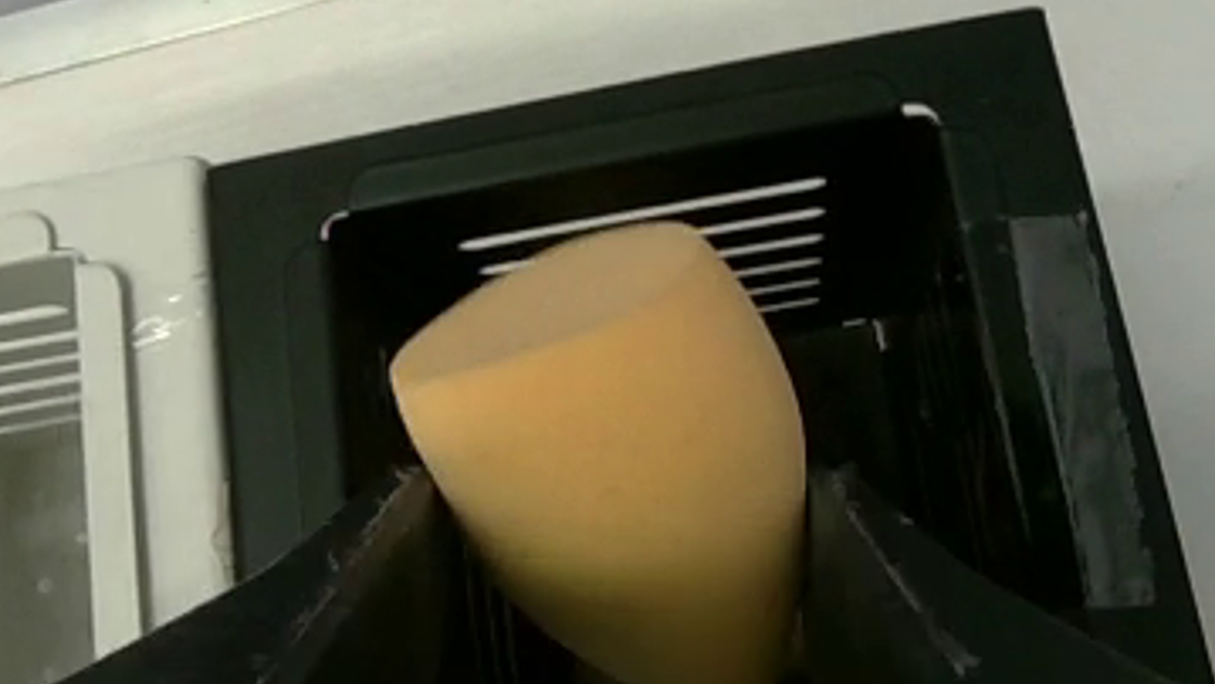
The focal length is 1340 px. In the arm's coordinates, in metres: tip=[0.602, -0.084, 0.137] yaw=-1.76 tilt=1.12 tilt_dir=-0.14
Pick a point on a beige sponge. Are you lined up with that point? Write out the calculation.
Beige sponge: at (604, 421)
Where the gripper would land if lowered vertically: (618, 496)
Offset right in the image ≈ 0.001 m
Offset up in the image ≈ 0.003 m
Image right, in the arm's axes = (cos(yaw), sin(yaw)) = (cos(-1.76), sin(-1.76)) = (-0.188, -0.982)
Image up, in the arm's axes = (-sin(yaw), cos(yaw)) = (0.982, -0.188)
Move = offset right × image right + offset up × image up = 0.001 × (-0.188, -0.982) + 0.003 × (0.982, -0.188) = (0.003, -0.002) m
New position = tip + move = (0.602, -0.084) + (0.003, -0.002) = (0.605, -0.086) m
Distance to move = √(0.003² + (-0.002)²) = 0.004 m
Lined up (within 0.02 m)? 0.004 < 0.02, so yes
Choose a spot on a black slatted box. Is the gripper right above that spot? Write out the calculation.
Black slatted box: at (986, 299)
Where the gripper would land if lowered vertically: (618, 496)
Offset right in the image ≈ 0.042 m
Offset up in the image ≈ 0.021 m
Image right, in the arm's axes = (cos(yaw), sin(yaw)) = (cos(-1.76), sin(-1.76)) = (-0.188, -0.982)
Image up, in the arm's axes = (-sin(yaw), cos(yaw)) = (0.982, -0.188)
Move = offset right × image right + offset up × image up = 0.042 × (-0.188, -0.982) + 0.021 × (0.982, -0.188) = (0.013, -0.045) m
New position = tip + move = (0.602, -0.084) + (0.013, -0.045) = (0.615, -0.129) m
Distance to move = √(0.013² + (-0.045)²) = 0.047 m
Lined up (within 0.02 m)? 0.047 ≥ 0.02, so no
